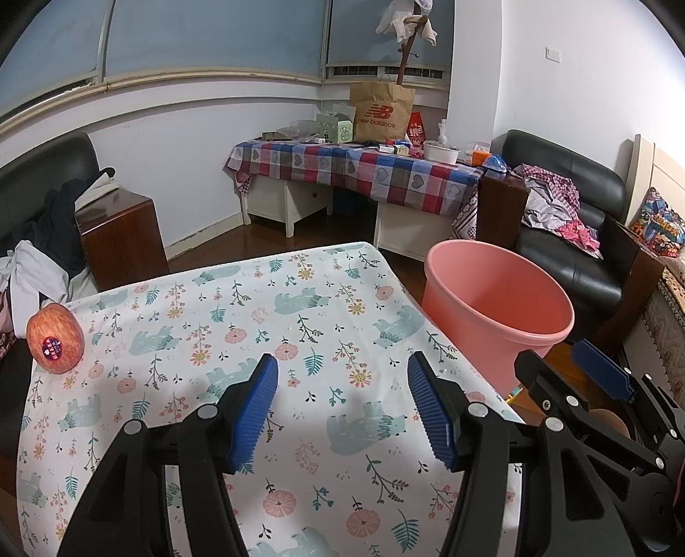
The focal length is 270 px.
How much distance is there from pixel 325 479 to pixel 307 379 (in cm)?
9.3

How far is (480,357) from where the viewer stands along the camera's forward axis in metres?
0.26

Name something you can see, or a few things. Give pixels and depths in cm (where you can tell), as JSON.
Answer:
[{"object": "apple", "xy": [55, 341]}, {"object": "bear-print tablecloth", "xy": [302, 308], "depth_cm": 30.8}]

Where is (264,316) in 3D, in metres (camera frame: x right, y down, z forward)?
(-0.086, 0.042, 0.293)

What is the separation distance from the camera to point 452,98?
121.5 centimetres

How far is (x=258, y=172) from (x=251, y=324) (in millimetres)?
1312

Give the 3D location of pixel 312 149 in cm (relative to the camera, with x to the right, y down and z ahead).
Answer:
(-13.9, -60.0, 117.4)

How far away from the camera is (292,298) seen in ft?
1.05

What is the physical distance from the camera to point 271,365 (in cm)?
10.7

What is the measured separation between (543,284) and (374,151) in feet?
3.19

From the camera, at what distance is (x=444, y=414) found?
72 millimetres

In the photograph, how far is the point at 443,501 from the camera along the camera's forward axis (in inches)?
5.31

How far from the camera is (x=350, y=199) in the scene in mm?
1777

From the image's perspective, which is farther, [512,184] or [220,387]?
[512,184]

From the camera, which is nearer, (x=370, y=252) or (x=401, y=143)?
(x=370, y=252)

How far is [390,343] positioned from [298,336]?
0.09m

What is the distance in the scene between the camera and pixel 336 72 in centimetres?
166.5

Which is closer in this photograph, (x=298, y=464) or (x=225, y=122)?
(x=298, y=464)
